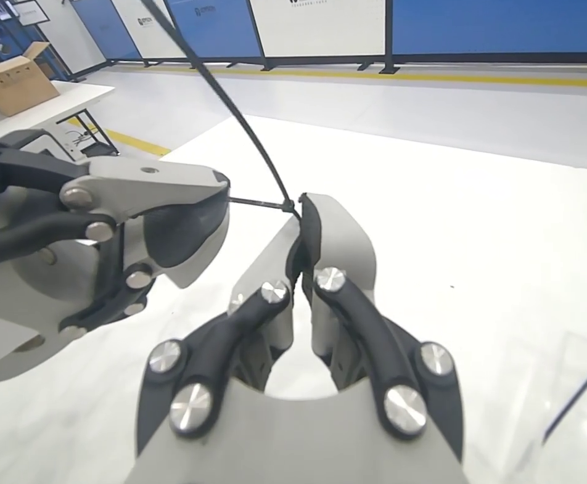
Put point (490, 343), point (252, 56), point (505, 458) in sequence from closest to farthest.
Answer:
point (505, 458) → point (490, 343) → point (252, 56)

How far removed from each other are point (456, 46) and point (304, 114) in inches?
44.55

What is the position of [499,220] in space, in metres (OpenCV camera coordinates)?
(0.219, -0.024, 0.279)

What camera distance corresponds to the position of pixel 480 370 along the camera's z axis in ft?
0.68

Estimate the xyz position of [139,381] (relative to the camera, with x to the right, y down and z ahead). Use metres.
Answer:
(-0.135, 0.123, 0.266)

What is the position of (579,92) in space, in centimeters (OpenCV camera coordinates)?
(151.5, -79.1, 130.9)

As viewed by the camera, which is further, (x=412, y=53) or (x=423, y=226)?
(x=412, y=53)

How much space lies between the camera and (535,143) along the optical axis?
1175 millimetres

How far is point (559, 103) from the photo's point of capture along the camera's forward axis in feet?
4.26

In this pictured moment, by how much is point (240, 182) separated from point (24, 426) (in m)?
0.34

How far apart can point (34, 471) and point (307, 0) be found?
2760mm

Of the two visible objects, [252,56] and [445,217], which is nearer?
[445,217]

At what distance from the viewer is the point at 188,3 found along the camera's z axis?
2.63 metres

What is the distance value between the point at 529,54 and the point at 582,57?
0.851ft

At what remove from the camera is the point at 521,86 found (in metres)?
1.47

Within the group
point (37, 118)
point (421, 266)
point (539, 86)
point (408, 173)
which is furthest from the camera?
point (539, 86)

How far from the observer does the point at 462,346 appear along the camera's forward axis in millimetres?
219

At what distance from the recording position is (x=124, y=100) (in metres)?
2.88

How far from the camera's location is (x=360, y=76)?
1982 mm

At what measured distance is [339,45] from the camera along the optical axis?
6.975ft

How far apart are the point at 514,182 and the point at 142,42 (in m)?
4.61

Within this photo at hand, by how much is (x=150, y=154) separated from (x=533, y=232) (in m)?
2.22

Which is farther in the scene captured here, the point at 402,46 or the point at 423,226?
the point at 402,46
